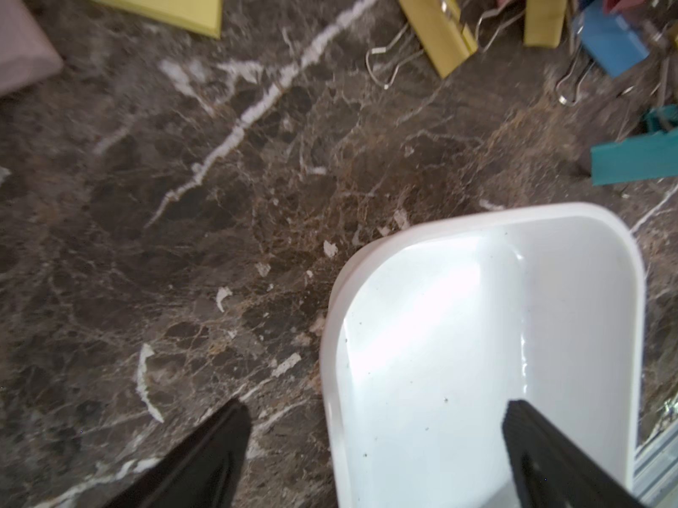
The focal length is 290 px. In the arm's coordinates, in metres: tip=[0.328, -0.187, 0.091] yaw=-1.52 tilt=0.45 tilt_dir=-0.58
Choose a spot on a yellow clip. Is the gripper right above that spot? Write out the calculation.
Yellow clip: at (449, 43)
Going straight down, the gripper lands at: (340, 329)
Gap right in the image ≈ 0.059 m
Gap up in the image ≈ 0.148 m
Image right, in the arm's axes = (cos(yaw), sin(yaw)) = (cos(-1.52), sin(-1.52)) = (0.051, -0.999)
Image up, in the arm's axes = (-sin(yaw), cos(yaw)) = (0.999, 0.051)
Move = gap right × image right + gap up × image up = 0.059 × (0.051, -0.999) + 0.148 × (0.999, 0.051) = (0.151, -0.051) m
New position = tip + move = (0.328, -0.187) + (0.151, -0.051) = (0.479, -0.238) m
Length of the move = √(0.151² + (-0.051)²) = 0.159 m
Lined up (within 0.02 m)? 0.159 ≥ 0.02, so no
